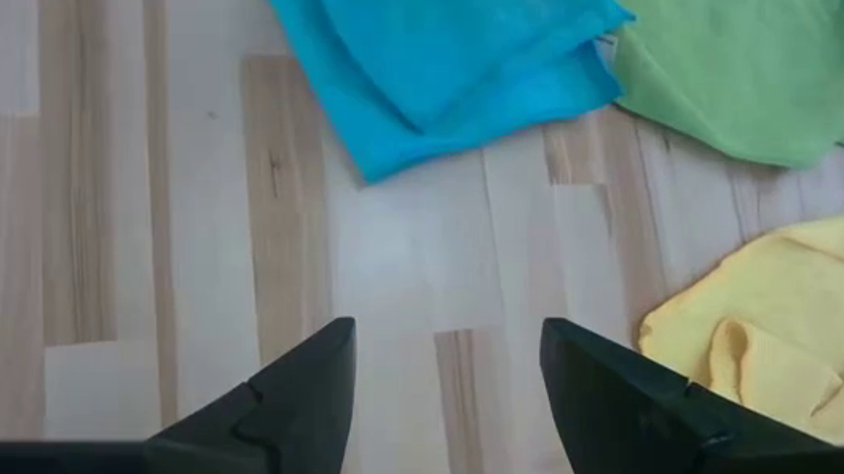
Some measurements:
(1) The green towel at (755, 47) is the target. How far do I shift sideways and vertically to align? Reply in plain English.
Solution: About 26.1 cm right and 6.2 cm up.
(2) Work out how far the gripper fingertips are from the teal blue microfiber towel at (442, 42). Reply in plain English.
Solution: The teal blue microfiber towel at (442, 42) is 22.3 cm away.
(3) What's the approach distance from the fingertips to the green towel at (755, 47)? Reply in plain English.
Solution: About 33.1 cm.
